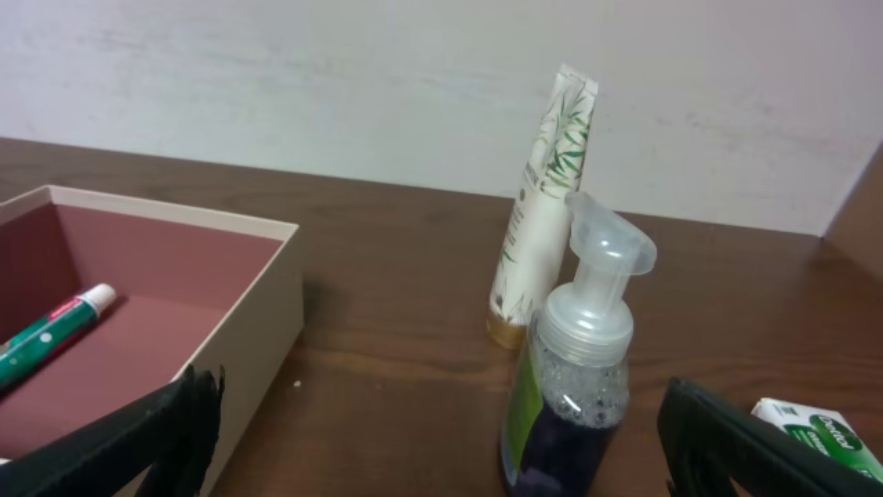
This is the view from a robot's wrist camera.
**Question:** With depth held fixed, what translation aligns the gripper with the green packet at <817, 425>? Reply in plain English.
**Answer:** The move is 24.2 cm to the right and 15.1 cm down.

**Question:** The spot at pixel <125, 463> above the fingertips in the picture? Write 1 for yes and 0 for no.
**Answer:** 0.

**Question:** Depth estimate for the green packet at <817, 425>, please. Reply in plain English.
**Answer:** The camera is 28.4 cm from the green packet at <817, 425>.

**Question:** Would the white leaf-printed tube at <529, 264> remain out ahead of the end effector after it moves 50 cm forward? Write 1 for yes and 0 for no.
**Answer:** 0

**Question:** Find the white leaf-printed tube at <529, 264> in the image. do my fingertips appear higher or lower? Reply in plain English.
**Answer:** The fingertips are lower in the image.

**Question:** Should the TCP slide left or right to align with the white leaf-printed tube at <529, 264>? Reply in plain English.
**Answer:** Right, that's it.

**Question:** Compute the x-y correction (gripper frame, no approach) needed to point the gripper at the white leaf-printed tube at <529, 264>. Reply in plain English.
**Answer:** The alignment correction needed for the white leaf-printed tube at <529, 264> in the gripper frame is 6.4 cm to the right and 7.3 cm down.

